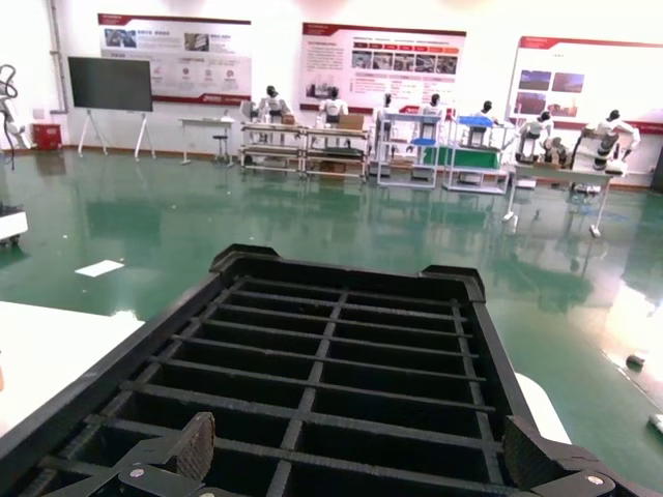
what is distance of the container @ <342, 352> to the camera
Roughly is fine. 41 cm
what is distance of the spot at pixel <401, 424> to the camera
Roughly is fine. 32 cm
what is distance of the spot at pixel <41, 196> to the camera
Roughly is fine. 430 cm
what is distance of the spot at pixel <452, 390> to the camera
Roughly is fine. 35 cm
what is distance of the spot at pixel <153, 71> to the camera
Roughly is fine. 645 cm
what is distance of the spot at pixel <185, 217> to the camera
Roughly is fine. 385 cm
